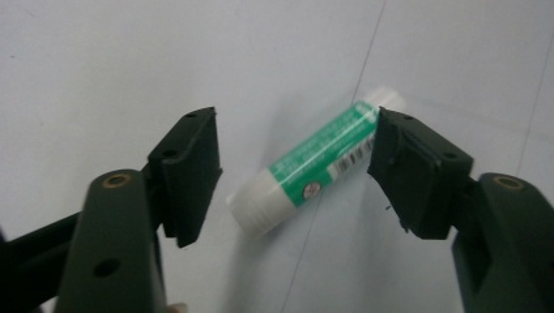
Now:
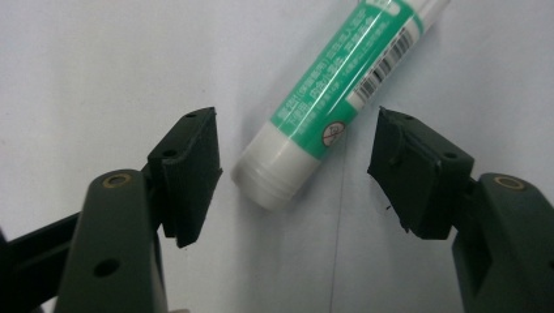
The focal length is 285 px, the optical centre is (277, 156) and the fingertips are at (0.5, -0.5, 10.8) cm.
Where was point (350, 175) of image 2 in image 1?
[320, 220]
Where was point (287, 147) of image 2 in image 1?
[276, 190]
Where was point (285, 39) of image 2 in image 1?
[294, 114]
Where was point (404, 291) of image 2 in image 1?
out of view
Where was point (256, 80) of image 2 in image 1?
[265, 136]
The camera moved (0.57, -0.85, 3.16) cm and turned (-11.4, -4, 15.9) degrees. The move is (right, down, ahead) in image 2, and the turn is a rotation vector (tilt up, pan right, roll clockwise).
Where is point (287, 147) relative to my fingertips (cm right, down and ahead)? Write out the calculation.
Match in image 1: (276, 190)
Lens distortion: small
Corrected for the turn = (276, 190) rotated by (11.4, 4, -15.9) degrees = (297, 130)
Shift in y = 130 − 147 = -17 px
Pixels from centre = 130 − 156 = -26 px
Depth = (focal length × move down − pixels from centre × move ahead) ÷ shift = (285 × (-0.85) − (-26) × 3.16) ÷ (-17) = (-242.25 − (-82.16)) ÷ (-17) = -160.09 ÷ (-17) = 9.4 cm
Right of the camera = (x − centre x) × depth ÷ focal length = (287 − 277) × 9.4 ÷ 285 = 0.3 cm
Down from the camera = (y − centre y) × depth ÷ focal length = (147 − 156) × 9.4 ÷ 285 = -0.3 cm
Offset = (right, down, depth) − fingertips = (0.3, -0.3, 9.4) − (0.5, -0.5, 10.8) = (-0.2, 0.2, -1.4) cm
Would the fingertips close on that exact spot? yes
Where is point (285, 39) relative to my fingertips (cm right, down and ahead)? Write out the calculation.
Match in image 1: (294, 114)
Lens distortion: small
Corrected for the turn = (294, 114) rotated by (11.4, 4, -15.9) degrees = (294, 48)
Shift in x = 294 − 285 = 9 px, too small to triangulate
Estimated depth ≈ 11.8 cm
Right of the camera = (x − centre x) × depth ÷ focal length = (285 − 277) × 11.8 ÷ 285 = 0.3 cm
Down from the camera = (y − centre y) × depth ÷ focal length = (39 − 156) × 11.8 ÷ 285 = -4.8 cm
Offset = (right, down, depth) − fingertips = (0.3, -4.8, 11.8) − (0.5, -0.5, 10.8) = (-0.2, -4.3, 1.0) cm
Would the fingertips close on that exact spot? no
